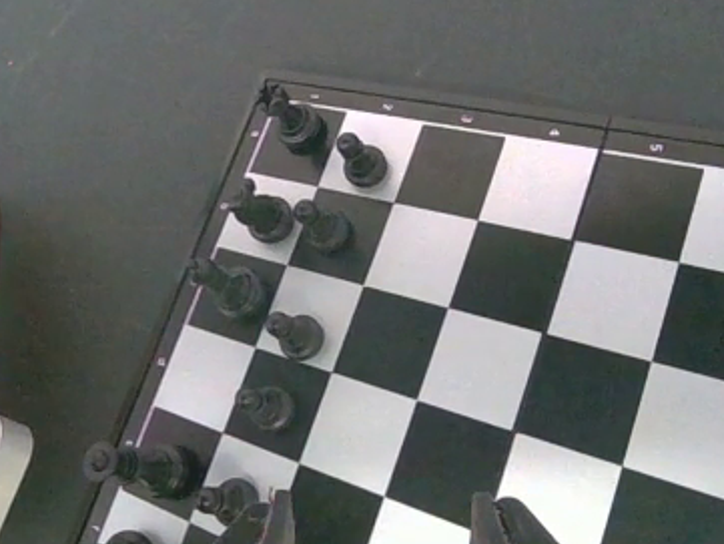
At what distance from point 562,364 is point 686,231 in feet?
0.180

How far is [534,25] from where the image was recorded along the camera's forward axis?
0.297 metres

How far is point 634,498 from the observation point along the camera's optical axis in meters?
0.218

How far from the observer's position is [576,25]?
0.290 meters

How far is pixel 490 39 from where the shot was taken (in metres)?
0.302

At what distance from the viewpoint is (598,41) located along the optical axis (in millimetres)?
285

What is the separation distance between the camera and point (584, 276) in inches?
9.58

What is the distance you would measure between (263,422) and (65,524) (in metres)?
0.104

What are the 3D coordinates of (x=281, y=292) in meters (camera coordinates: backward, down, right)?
(-0.280, 0.007, -0.029)

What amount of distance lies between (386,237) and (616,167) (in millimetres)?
79

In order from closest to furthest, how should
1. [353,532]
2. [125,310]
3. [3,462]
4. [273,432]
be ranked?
[3,462], [353,532], [273,432], [125,310]

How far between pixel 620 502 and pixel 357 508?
0.257 feet

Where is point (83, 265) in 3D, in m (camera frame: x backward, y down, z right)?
(-0.339, -0.003, -0.121)

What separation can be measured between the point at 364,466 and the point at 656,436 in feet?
0.289

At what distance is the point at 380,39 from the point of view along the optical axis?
1.053 feet

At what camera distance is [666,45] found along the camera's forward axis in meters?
0.275

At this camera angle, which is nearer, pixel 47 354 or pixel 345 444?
pixel 345 444

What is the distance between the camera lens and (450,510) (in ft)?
0.769

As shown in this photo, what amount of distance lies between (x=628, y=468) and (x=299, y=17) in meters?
0.229

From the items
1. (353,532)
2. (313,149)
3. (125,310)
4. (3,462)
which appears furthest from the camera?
(125,310)

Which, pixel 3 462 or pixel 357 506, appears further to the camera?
pixel 357 506

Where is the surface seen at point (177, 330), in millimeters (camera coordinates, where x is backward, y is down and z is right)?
(-292, 22, -69)

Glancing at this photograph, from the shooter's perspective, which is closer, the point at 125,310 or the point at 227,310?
the point at 227,310
